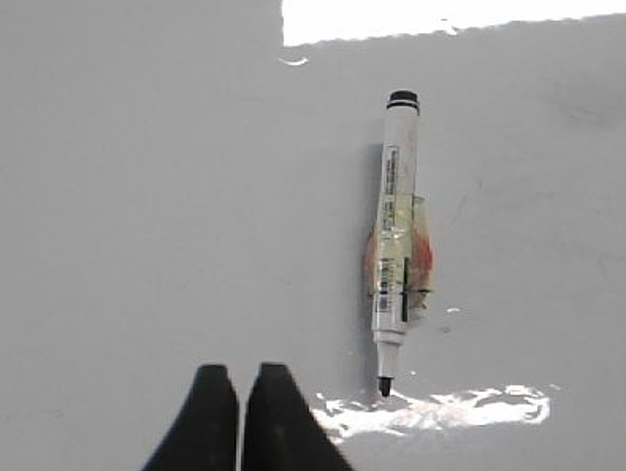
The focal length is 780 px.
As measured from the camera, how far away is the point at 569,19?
0.413m

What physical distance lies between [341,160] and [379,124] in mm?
28

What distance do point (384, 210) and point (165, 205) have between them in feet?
0.334

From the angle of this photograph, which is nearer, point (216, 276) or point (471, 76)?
point (216, 276)

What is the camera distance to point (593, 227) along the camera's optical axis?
1.242ft

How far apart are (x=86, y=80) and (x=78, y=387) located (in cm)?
15.1

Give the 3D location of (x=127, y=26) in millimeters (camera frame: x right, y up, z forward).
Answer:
(-95, 107, 391)

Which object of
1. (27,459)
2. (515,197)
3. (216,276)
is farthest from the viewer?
(515,197)

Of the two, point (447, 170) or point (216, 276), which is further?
point (447, 170)

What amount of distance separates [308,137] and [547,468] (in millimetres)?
179

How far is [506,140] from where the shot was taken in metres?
0.389

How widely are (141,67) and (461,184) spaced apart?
168 mm

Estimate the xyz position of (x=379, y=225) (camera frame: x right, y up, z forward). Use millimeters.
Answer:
(29, 4, 348)

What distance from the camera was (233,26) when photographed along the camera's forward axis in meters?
0.396

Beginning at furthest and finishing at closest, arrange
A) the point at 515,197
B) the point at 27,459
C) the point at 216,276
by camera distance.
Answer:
the point at 515,197 → the point at 216,276 → the point at 27,459

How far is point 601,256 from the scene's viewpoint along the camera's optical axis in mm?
374

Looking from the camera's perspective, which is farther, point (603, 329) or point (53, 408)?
point (603, 329)

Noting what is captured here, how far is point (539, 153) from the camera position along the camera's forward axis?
0.388 meters

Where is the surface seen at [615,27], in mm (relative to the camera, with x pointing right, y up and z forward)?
(154, 107, 414)

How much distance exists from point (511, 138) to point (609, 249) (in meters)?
0.068

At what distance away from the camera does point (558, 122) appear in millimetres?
394

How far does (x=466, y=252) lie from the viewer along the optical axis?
369 mm

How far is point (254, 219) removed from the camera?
36.5cm
